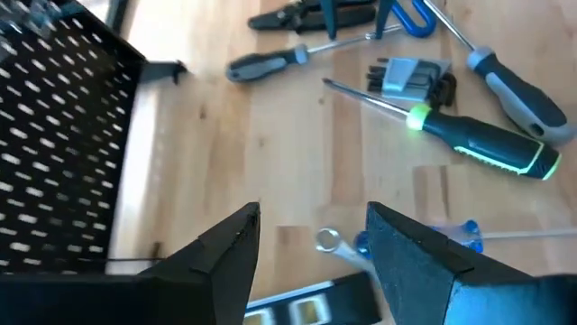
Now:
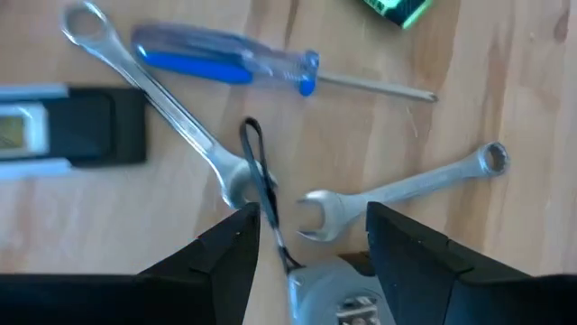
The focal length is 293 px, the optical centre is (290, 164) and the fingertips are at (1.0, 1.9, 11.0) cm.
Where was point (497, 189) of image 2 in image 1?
out of view
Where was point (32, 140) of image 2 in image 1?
[323, 315]
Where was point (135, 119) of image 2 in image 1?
[369, 293]
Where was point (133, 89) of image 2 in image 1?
[362, 273]
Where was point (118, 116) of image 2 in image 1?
[360, 293]
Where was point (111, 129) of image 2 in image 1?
[359, 302]
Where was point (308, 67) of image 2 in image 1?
[472, 234]
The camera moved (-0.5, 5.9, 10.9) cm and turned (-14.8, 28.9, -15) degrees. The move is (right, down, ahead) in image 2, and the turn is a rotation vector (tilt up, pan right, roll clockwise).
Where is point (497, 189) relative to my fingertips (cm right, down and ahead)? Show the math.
Same point in image 1: out of view, so can't triangulate
Estimated depth ≈ 18.9 cm
Right of the camera = (x − centre x) × depth / focal length = (497 − 290) × 18.9 / 293 = 13.4 cm
Down from the camera = (y − centre y) × depth / focal length = (189 − 164) × 18.9 / 293 = 1.6 cm
Offset = (right, down, depth) − fingertips = (13.4, 1.6, 18.9) − (1.0, 1.9, 11.0) = (12.4, -0.3, 7.9) cm
Would the fingertips close on that exact spot? no
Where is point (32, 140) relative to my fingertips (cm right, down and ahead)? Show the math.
Same point in image 1: (323, 315)
Lens distortion: small
Corrected for the turn = (323, 315) rotated by (14.8, -28.9, 15) degrees = (142, 222)
Parallax in x = 142 − 32 = 110 px
Pixels from centre = 142 − 290 = -148 px
Depth = (focal length × move right − pixels from centre × move ahead) / parallax = (293 × (-0.5) − (-148) × 10.9) / 110 = (-146.5 − (-1613.2)) / 110 = 1466.7 / 110 = 13.3 cm
Right of the camera ≈ -11.9 cm
Down from the camera ≈ -1.1 cm
Offset = (right, down, depth) − fingertips = (-11.9, -1.1, 13.3) − (1.0, 1.9, 11.0) = (-12.9, -3.0, 2.3) cm
Would the fingertips close on that exact spot? no
